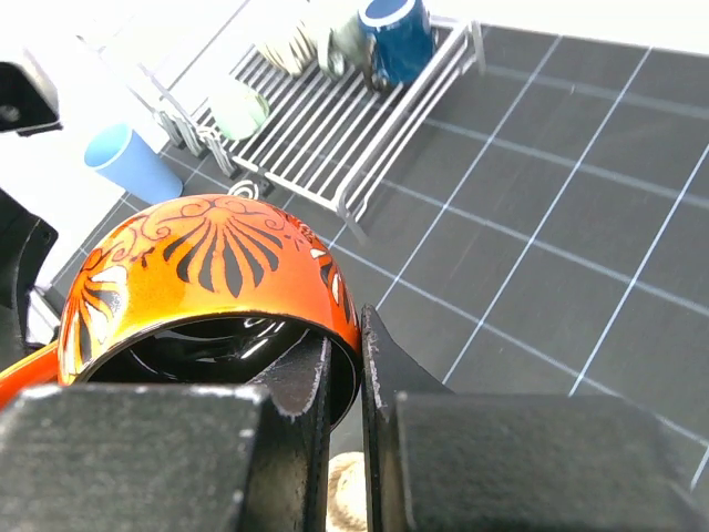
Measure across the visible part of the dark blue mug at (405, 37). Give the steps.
True span ≈ 7.8 cm
Endpoints: (373, 45), (432, 32)
Span in the image = √((432 − 373)² + (45 − 32)²) = 60 px
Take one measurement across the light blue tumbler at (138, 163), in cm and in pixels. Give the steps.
True span ≈ 7.0 cm
Endpoints: (123, 187), (149, 147)
Span in the image = √((149 − 123)² + (187 − 147)²) = 48 px
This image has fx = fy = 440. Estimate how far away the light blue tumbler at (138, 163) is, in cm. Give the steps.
Depth = focal length × true span / span in the image = 440 × 7.0 / 48 = 64.2 cm
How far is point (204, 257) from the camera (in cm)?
10.1
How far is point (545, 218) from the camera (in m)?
0.476
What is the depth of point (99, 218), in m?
0.758
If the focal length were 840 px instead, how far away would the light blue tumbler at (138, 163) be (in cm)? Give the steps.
Depth = focal length × true span / span in the image = 840 × 7.0 / 48 = 122.5 cm
